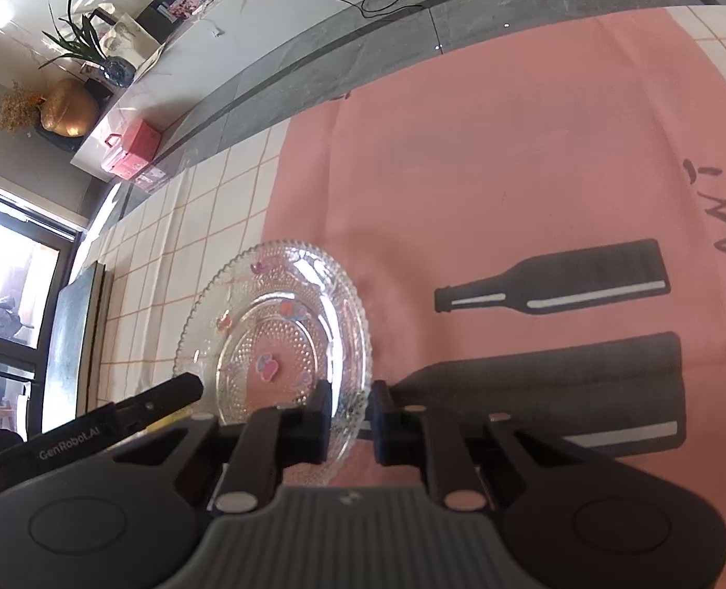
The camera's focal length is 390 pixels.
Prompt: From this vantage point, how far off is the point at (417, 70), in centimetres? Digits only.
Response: 23

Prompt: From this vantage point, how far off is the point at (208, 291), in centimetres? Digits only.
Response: 25

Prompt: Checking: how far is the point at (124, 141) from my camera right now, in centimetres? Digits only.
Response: 149

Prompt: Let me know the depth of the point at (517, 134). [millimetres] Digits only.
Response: 173

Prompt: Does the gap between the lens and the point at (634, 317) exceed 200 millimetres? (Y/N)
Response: N

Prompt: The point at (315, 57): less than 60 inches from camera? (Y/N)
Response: Y

